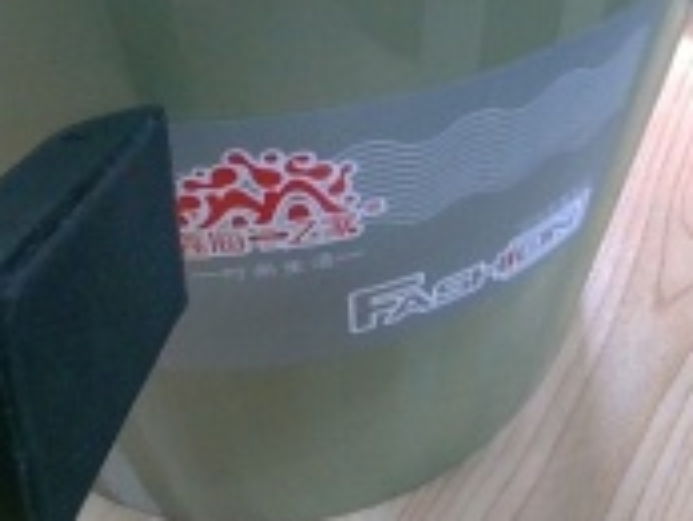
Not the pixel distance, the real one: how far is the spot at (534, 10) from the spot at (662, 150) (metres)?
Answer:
0.191 metres
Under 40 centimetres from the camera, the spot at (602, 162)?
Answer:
yes
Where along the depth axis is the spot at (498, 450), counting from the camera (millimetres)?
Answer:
208 millimetres
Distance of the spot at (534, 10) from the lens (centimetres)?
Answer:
9.9 centimetres
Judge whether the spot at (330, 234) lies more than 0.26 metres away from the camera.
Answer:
no
